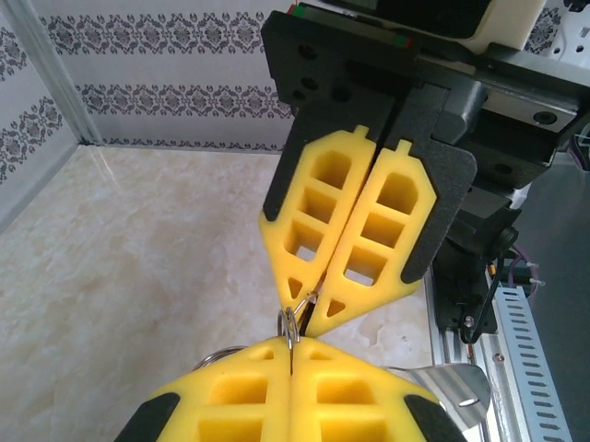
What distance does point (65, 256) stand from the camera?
58.0 cm

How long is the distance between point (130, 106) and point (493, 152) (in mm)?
819

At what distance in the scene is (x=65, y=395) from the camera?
431 mm

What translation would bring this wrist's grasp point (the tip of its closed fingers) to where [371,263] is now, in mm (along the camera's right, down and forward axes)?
(24, -22, 16)

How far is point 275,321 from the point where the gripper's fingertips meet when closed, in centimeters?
39.6

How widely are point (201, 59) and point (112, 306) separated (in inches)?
18.50

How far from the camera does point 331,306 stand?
0.111 metres

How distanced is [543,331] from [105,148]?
845 mm

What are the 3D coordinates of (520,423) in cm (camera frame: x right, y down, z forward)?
(24.6, 21.2, 38.1)

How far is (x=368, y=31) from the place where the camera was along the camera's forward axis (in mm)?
109

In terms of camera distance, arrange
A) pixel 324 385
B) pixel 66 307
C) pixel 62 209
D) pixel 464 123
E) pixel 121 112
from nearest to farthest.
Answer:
pixel 324 385 < pixel 464 123 < pixel 66 307 < pixel 62 209 < pixel 121 112

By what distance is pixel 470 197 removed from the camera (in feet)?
0.477

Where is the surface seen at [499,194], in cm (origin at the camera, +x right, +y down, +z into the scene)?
(8.0, -1.1, 13.7)

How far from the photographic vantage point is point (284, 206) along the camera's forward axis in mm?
112

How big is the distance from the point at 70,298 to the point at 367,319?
1.394 feet

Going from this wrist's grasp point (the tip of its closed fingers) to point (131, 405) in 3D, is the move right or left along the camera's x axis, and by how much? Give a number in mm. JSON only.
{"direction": "left", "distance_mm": 184}

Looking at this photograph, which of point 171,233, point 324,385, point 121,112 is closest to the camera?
point 324,385

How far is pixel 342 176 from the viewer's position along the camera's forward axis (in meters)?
0.117

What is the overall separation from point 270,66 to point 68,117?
2.791ft

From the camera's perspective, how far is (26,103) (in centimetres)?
70.5

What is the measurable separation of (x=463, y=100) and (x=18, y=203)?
2.662 ft

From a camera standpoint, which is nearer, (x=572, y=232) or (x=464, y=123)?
(x=464, y=123)

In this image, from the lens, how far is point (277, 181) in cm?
11.2

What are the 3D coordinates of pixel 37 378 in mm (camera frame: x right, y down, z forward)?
(-314, 193, 448)

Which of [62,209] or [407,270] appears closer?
[407,270]

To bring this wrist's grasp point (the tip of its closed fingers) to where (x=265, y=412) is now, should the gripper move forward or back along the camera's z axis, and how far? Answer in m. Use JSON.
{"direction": "back", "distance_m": 0.034}

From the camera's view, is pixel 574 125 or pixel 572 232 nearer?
pixel 574 125
